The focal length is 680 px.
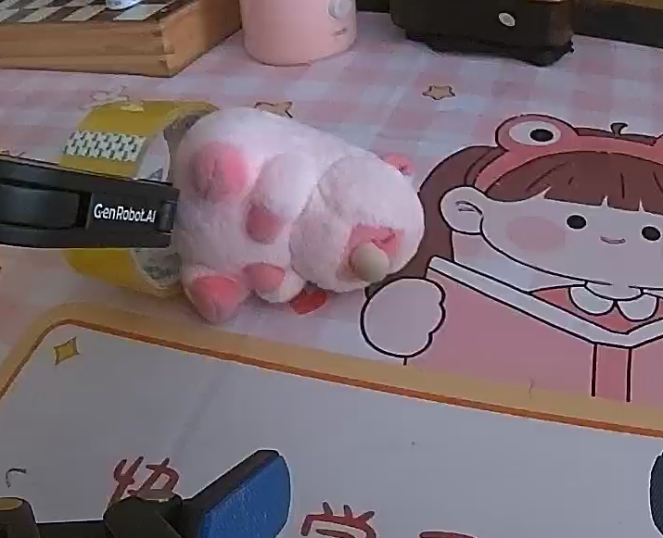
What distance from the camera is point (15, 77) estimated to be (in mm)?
548

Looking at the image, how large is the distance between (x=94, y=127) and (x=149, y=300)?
82 millimetres

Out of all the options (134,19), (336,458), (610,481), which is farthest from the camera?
(134,19)

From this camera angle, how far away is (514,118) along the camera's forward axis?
15.60 inches

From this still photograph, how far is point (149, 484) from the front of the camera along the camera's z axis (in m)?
0.24

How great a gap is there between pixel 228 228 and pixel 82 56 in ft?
1.15

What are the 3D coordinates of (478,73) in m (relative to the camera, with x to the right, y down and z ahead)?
(0.096, -0.132, 0.446)

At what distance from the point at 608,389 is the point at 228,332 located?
15.5cm

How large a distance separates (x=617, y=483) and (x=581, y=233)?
136 millimetres

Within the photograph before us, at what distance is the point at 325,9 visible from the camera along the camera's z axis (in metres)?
0.46

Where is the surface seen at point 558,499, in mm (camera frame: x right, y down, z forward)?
(73, 77, 211)

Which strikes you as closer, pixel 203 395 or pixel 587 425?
pixel 587 425

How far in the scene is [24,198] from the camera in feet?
0.54

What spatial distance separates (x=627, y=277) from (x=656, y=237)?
0.04m

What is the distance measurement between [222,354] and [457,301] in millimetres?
100

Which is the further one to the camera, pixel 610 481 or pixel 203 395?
pixel 203 395

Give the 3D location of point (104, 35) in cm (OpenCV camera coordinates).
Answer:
(-18.0, -17.7, 49.5)

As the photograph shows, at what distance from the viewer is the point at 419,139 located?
389 millimetres

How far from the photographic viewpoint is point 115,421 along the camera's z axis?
261 mm

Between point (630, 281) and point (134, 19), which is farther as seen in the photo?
point (134, 19)

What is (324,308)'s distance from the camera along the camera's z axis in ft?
0.96

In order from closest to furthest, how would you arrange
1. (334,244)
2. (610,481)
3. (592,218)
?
(610,481)
(334,244)
(592,218)

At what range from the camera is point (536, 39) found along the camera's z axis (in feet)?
1.44
